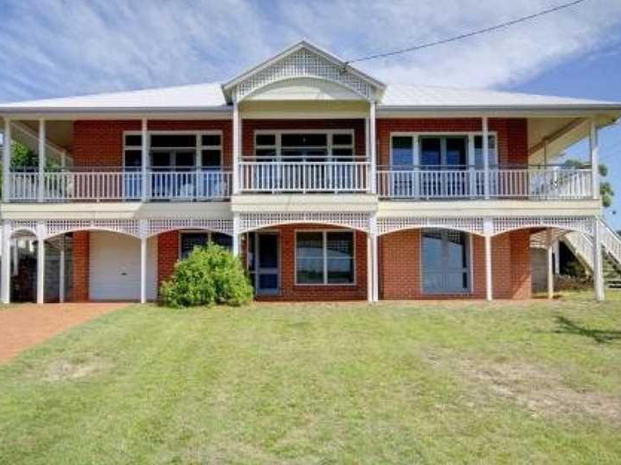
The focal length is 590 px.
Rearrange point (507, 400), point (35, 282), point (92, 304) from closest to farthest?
1. point (507, 400)
2. point (92, 304)
3. point (35, 282)

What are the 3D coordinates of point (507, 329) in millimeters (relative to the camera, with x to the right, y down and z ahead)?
(3685, 1826, 10966)

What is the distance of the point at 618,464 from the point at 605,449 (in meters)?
0.29

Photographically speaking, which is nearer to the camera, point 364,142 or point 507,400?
point 507,400

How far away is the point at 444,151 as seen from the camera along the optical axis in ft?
57.3

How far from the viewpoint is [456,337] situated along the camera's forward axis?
10.3 meters

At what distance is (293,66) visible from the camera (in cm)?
1526

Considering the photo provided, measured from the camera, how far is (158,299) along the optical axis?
15.6m

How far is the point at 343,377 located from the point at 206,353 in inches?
94.9

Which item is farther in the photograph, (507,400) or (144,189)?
(144,189)

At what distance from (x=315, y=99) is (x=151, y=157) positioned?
18.0 feet

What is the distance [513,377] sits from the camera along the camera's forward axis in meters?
7.69

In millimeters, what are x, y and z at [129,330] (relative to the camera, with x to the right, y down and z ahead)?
(-3346, 1816, 10815)

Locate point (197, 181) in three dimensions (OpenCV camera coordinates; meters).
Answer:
(-3.12, -1.42, 16.22)

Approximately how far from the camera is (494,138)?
17.4 metres

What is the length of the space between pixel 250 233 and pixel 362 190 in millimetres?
3900

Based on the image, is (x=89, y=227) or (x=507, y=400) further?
(x=89, y=227)

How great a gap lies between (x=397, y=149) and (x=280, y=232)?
14.0 feet

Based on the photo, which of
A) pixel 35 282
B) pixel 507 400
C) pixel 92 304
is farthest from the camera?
pixel 35 282

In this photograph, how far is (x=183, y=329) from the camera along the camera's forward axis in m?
11.0

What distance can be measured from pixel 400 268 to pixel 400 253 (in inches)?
17.7

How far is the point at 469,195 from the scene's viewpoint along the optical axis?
16090 mm

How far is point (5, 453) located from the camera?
524cm
